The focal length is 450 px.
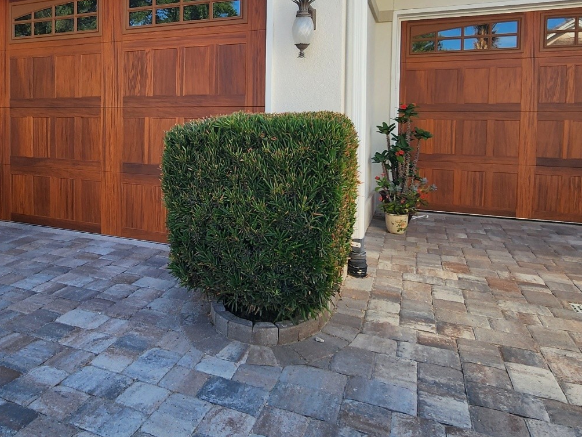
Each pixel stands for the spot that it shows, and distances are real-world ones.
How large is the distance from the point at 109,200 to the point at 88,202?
11.2 inches

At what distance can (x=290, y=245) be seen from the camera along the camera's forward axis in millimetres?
2398

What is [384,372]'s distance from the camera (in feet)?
8.12

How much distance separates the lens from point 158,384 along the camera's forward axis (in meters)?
2.15

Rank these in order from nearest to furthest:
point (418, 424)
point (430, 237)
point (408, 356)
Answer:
point (418, 424)
point (408, 356)
point (430, 237)

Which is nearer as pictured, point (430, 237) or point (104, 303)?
point (104, 303)

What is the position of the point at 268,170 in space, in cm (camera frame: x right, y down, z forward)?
(-13, -26, 234)

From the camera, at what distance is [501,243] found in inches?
196

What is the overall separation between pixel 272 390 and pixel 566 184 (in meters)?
4.88

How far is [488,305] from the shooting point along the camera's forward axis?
342 centimetres

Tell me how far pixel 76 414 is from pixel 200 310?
113 cm

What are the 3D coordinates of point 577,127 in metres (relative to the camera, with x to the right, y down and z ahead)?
(3.03, -1.06, 5.62)

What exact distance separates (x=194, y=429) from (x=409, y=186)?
421cm

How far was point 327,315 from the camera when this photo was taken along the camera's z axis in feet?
9.65

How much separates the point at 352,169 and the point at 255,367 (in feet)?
4.07

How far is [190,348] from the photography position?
2.50m

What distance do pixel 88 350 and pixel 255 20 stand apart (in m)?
2.78

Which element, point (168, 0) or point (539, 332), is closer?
point (539, 332)

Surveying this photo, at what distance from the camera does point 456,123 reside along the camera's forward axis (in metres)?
5.86

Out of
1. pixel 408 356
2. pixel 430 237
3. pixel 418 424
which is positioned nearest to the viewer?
pixel 418 424

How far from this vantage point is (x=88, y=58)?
13.3 feet

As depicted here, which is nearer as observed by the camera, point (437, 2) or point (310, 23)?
point (310, 23)

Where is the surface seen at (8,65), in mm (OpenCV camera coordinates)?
(-3114, -1662, 4297)
